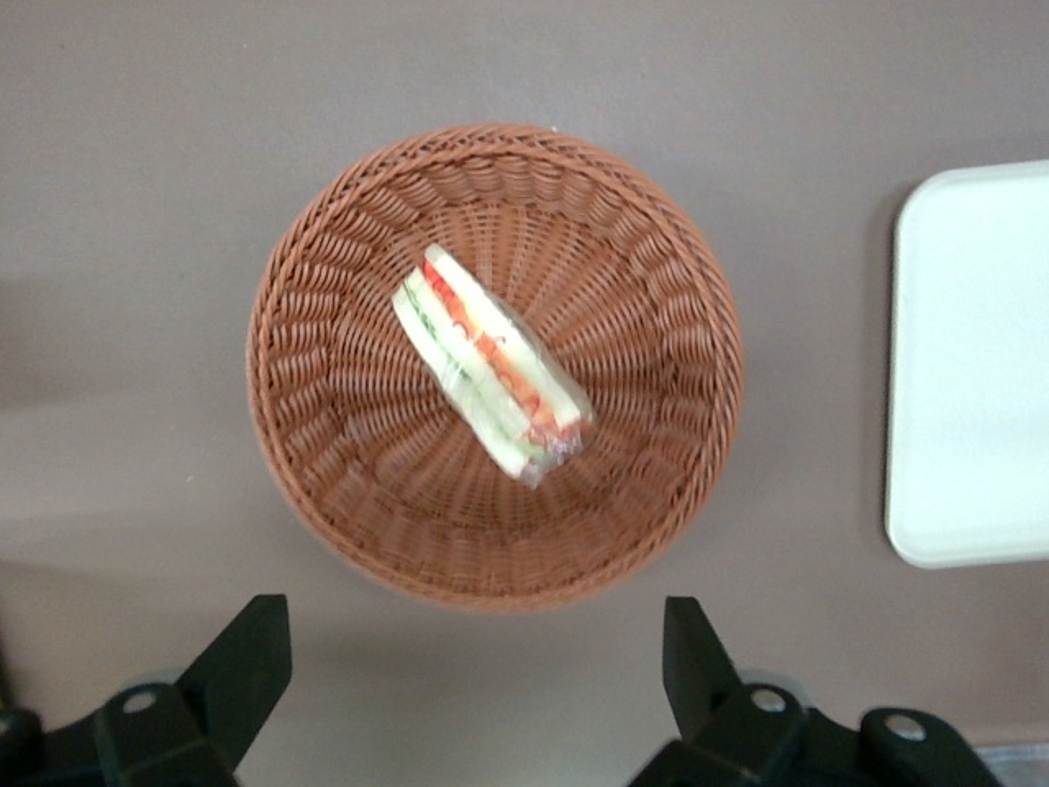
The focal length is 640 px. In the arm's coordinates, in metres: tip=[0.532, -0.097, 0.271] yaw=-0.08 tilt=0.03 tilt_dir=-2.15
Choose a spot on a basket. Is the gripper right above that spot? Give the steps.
Basket: pixel (554, 222)
Spot straight below the gripper: (506, 451)
Offset right in the picture: about 0.028 m
Offset up in the picture: about 0.116 m
Picture right, in the arm's axes = (cos(yaw), sin(yaw)) = (cos(-0.08), sin(-0.08)) = (0.997, -0.080)
Picture up, in the arm's axes = (-sin(yaw), cos(yaw)) = (0.080, 0.997)
Move = offset right * picture right + offset up * picture up = 0.028 * (0.997, -0.080) + 0.116 * (0.080, 0.997) = (0.037, 0.113) m
Target = tip + move = (0.532, -0.097) + (0.037, 0.113) = (0.569, 0.016) m
Distance to move = sqrt(0.037^2 + 0.113^2) = 0.119 m
Lined up (within 0.02 m)? 0.119 >= 0.02, so no
